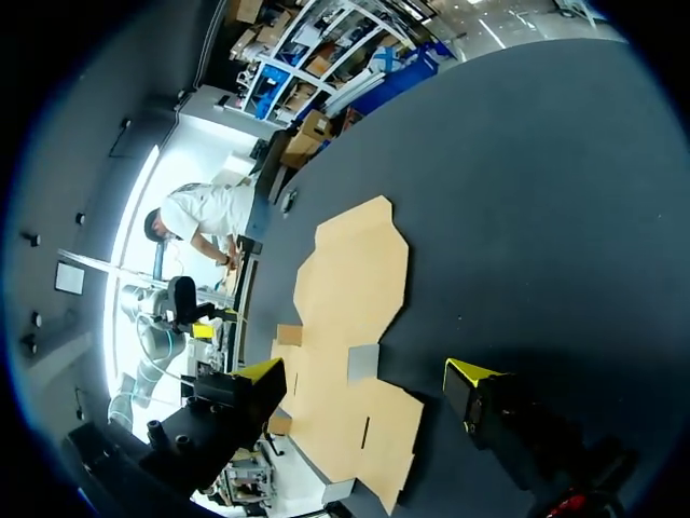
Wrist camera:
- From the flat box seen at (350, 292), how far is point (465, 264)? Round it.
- about 16 cm
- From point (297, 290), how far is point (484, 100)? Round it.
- about 45 cm
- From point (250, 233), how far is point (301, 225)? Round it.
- about 82 cm
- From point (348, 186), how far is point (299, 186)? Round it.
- about 33 cm
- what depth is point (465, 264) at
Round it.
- about 18 cm
